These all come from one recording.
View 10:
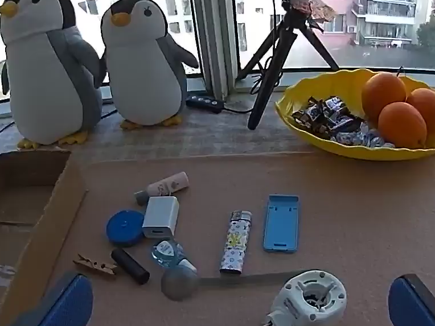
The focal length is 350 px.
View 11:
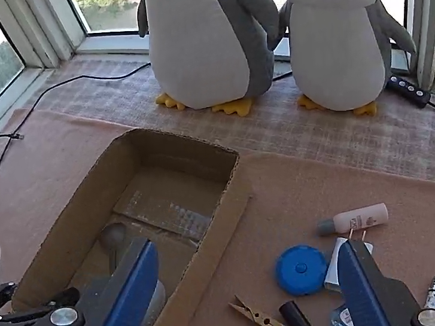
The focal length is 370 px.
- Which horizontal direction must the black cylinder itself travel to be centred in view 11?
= left
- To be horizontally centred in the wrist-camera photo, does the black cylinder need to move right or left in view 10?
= right
